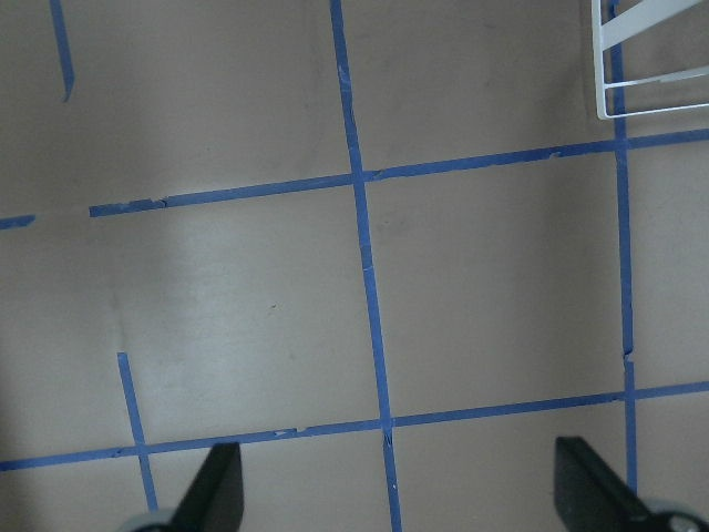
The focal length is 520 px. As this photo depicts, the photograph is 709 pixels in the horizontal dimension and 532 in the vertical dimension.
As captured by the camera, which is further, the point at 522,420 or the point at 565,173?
the point at 522,420

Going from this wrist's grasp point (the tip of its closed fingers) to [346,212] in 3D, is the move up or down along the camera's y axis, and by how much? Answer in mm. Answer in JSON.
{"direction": "up", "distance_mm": 107}

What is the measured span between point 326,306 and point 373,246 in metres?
0.073

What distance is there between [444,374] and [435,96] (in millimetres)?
258

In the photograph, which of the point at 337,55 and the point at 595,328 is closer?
the point at 337,55

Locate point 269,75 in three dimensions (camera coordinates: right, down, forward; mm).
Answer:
(-77, -168, 455)

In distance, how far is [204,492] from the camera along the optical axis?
11.8cm

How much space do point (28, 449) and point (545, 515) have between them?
527mm

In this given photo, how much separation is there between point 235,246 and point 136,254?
9.3 cm

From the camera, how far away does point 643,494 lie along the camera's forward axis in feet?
1.690

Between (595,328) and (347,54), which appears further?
(595,328)

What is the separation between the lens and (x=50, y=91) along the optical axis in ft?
1.508

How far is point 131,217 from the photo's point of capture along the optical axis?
0.477 metres

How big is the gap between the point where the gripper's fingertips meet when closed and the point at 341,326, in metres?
0.332

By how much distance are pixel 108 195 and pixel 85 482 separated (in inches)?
11.52

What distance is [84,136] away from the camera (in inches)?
18.33

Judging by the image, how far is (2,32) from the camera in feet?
1.482

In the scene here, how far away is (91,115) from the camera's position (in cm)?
46.3

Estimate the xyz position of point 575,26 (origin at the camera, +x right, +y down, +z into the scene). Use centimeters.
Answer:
(18.9, -20.7, 44.4)

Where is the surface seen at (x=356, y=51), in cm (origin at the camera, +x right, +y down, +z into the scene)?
(-0.1, -18.7, 45.0)

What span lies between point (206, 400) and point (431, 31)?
401 mm

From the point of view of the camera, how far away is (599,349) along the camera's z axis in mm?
492

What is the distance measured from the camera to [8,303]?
1.614 ft

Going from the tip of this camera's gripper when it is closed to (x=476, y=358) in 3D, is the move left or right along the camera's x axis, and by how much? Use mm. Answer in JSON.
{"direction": "right", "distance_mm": 103}

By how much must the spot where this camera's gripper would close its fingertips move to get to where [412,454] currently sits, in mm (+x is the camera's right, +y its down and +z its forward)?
(44, 130, 352)
